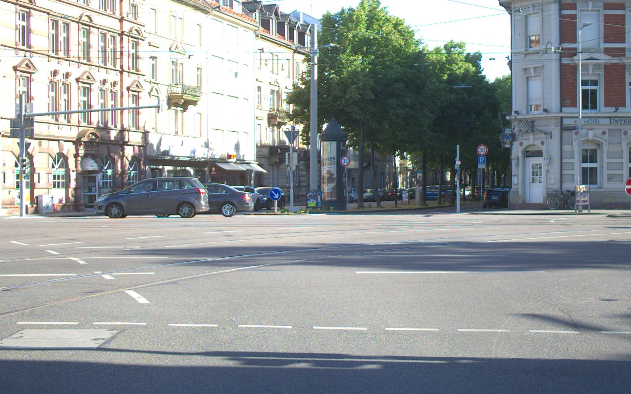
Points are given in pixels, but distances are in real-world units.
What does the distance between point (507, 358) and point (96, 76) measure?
61755mm

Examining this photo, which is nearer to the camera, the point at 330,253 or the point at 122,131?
the point at 330,253

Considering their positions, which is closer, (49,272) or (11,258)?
(49,272)

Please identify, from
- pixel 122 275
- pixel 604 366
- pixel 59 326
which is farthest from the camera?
pixel 122 275

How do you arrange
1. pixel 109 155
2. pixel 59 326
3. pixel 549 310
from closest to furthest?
pixel 59 326 → pixel 549 310 → pixel 109 155

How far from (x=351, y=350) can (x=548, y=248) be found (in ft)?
43.9

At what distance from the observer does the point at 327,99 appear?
68157 mm

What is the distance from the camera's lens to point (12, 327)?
1067cm

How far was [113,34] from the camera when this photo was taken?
71518 millimetres

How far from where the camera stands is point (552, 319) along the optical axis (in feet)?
39.1

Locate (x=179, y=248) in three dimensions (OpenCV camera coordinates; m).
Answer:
(-2.64, 1.08, 22.22)

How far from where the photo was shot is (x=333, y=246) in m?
23.0

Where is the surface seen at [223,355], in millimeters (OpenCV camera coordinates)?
(-731, 1319, 9182)

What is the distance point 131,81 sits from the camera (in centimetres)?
7358

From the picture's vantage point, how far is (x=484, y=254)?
20.8 metres

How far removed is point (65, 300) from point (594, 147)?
48333mm

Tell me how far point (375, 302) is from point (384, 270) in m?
4.38

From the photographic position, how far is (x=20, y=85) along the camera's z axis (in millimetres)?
60451

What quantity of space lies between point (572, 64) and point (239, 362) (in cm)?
5118

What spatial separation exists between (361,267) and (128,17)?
5804cm

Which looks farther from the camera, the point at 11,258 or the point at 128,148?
the point at 128,148

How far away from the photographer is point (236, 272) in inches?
661

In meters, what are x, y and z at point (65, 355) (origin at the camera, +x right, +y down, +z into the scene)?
(-1.96, 1.28, 8.91)
